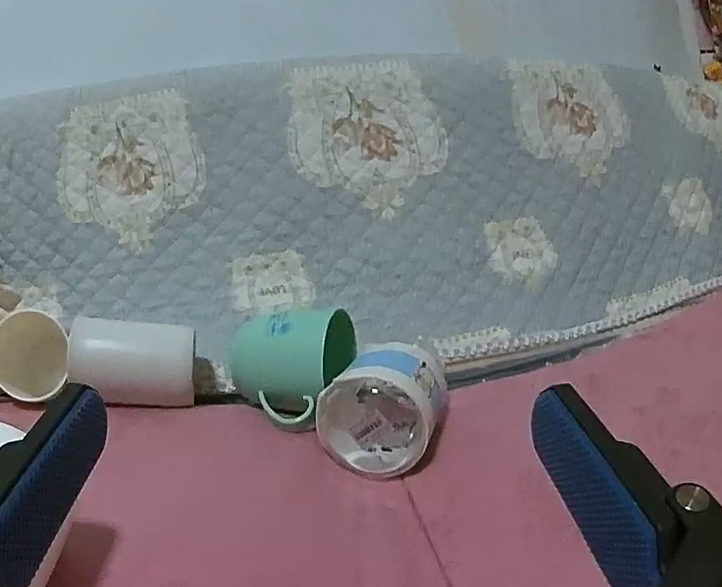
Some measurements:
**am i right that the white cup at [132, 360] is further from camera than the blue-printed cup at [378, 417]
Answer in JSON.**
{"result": true}

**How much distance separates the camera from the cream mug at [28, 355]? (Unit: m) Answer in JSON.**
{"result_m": 0.381}

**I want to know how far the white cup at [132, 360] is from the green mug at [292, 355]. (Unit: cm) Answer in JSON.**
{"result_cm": 13.6}

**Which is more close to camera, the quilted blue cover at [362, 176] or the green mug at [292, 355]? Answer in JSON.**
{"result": "green mug"}

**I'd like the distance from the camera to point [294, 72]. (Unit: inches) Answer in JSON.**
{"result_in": 22.7}

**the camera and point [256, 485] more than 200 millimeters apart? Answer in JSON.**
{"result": true}

